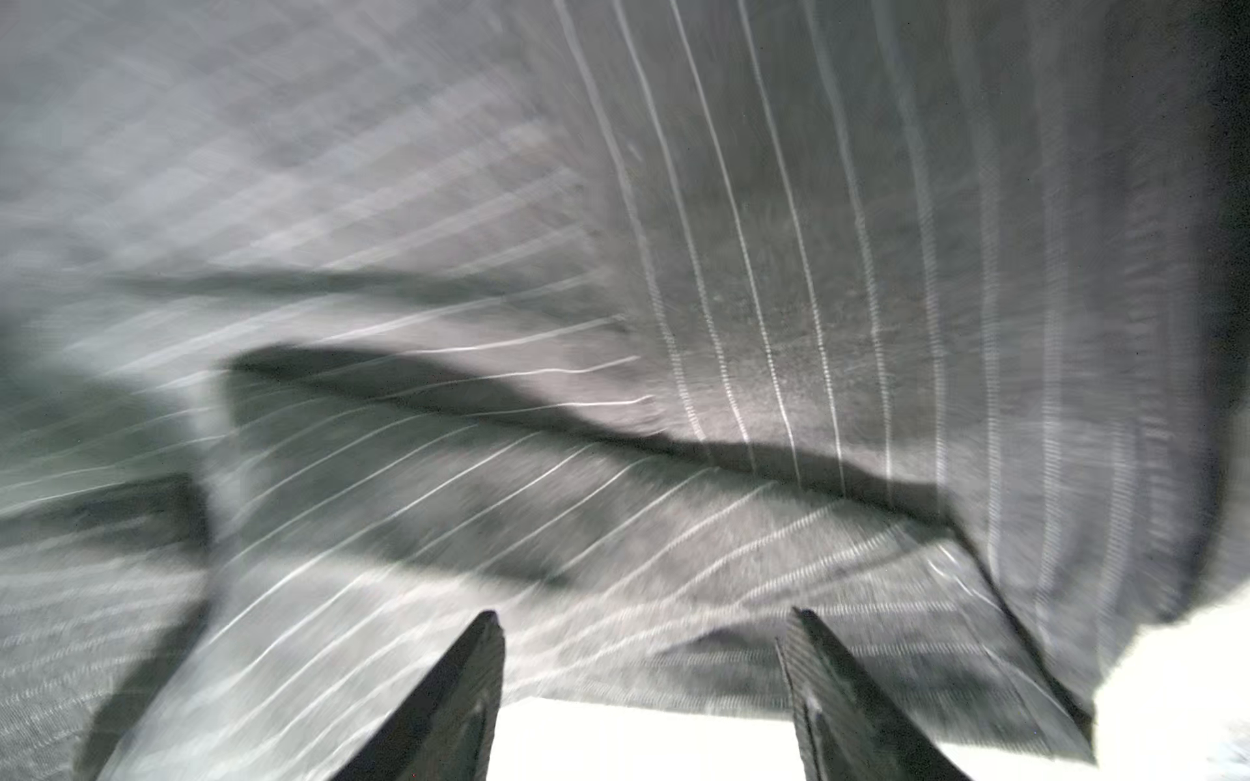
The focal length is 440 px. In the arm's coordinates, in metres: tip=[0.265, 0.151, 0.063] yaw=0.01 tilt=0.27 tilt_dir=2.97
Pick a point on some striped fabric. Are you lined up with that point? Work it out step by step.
Striped fabric: pixel (635, 323)
Spot straight below the gripper: (672, 487)
Offset right in the image: about -0.013 m
Offset up in the image: about 0.048 m
Image right, in the arm's axes = (cos(yaw), sin(yaw)) = (cos(0.01), sin(0.01)) = (1.000, 0.010)
Image up, in the arm's axes = (-sin(yaw), cos(yaw)) = (-0.010, 1.000)
Move = offset right * image right + offset up * image up = -0.013 * (1.000, 0.010) + 0.048 * (-0.010, 1.000) = (-0.013, 0.048) m
New position = tip + move = (0.265, 0.151) + (-0.013, 0.048) = (0.252, 0.199) m
Distance to move = sqrt((-0.013)^2 + 0.048^2) = 0.050 m
Lined up (within 0.02 m)? 0.050 >= 0.02, so no
